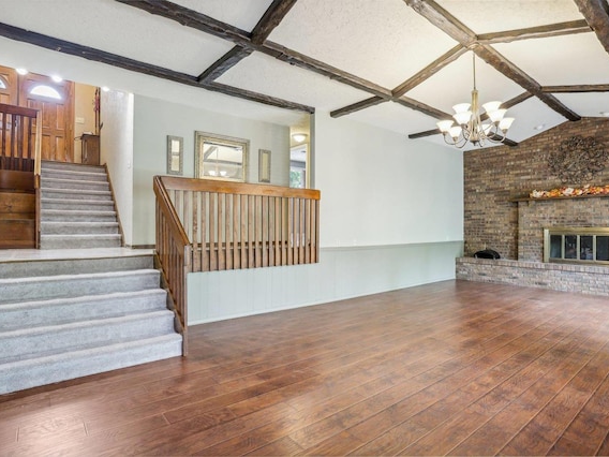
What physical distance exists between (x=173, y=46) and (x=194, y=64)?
0.41 meters

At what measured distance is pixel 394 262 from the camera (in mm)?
6867

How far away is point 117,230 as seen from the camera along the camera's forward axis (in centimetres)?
540

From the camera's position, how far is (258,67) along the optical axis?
4.15m

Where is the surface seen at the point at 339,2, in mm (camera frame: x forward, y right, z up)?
(3204, 321, 2089)

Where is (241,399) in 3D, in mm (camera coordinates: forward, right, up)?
(2427, -444, -1206)

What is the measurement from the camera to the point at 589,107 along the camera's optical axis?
6.04 metres

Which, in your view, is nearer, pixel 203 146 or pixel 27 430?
pixel 27 430

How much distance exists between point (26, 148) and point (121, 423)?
713cm

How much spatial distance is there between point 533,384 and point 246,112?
4.99 m

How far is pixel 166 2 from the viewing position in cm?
292

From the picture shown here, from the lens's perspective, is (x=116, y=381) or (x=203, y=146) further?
(x=203, y=146)

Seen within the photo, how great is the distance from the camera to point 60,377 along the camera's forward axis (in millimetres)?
2667

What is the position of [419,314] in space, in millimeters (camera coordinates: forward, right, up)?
(4860, 1608, -1206)

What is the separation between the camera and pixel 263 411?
228cm

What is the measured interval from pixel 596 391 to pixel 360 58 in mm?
3843

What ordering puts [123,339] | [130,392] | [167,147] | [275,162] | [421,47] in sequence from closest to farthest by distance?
[130,392], [123,339], [421,47], [167,147], [275,162]

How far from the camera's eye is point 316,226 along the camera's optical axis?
5419 millimetres

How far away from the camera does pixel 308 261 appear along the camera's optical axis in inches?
211

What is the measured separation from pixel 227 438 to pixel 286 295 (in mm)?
3243

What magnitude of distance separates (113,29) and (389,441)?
13.4 ft

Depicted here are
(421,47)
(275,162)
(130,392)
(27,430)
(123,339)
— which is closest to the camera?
(27,430)

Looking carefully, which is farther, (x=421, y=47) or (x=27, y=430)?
(x=421, y=47)
